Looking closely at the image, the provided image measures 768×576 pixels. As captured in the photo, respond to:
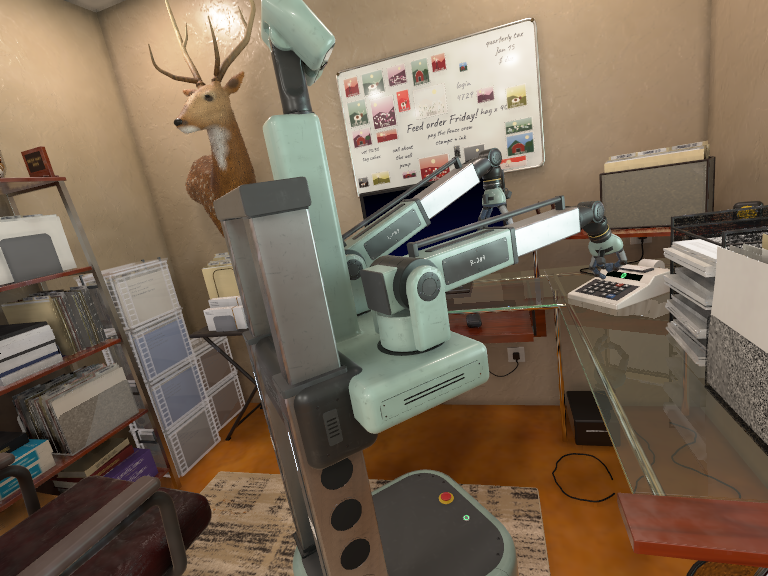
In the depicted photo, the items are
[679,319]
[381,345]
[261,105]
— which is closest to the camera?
[381,345]

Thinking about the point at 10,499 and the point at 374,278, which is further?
the point at 10,499

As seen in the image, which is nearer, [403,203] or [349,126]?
[403,203]

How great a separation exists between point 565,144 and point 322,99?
117.5 cm

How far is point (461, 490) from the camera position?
4.183 ft

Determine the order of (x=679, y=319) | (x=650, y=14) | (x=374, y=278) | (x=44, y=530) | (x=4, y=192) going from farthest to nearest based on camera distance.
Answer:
(x=4, y=192) > (x=650, y=14) > (x=44, y=530) > (x=679, y=319) > (x=374, y=278)

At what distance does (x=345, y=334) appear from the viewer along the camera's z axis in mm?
908

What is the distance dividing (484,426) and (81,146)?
8.319 ft

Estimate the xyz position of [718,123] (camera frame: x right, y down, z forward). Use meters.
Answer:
(1.271, -0.625, 1.499)

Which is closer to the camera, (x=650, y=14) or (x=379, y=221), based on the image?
(x=379, y=221)

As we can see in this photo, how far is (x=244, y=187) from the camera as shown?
602 millimetres

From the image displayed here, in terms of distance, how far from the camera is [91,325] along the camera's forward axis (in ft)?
5.482

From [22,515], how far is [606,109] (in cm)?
276.9

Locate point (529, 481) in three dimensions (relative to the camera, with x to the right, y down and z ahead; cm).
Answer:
(59.3, 78.8, 160.8)

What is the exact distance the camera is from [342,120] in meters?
1.978

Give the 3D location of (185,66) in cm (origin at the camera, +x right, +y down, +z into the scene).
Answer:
(-107.3, -119.8, 213.4)

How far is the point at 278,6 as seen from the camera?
69.8cm

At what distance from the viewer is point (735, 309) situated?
2.235 feet

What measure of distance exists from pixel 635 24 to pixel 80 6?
8.902 ft

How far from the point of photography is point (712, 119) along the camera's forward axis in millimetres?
1539

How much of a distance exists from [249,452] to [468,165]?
1838 mm

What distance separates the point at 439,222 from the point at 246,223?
1206 mm

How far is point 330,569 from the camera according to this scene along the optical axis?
0.768 meters
